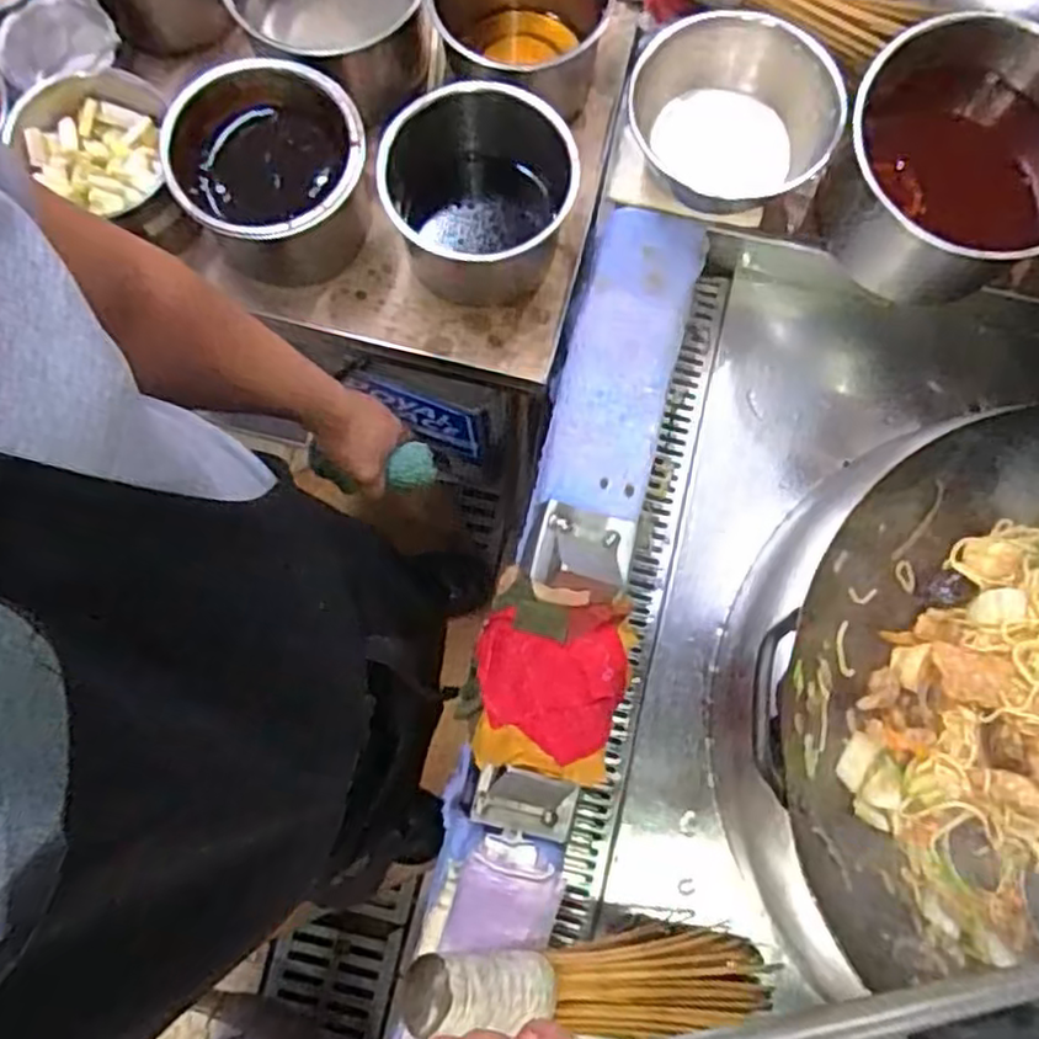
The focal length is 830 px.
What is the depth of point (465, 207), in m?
0.664
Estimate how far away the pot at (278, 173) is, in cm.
72.0
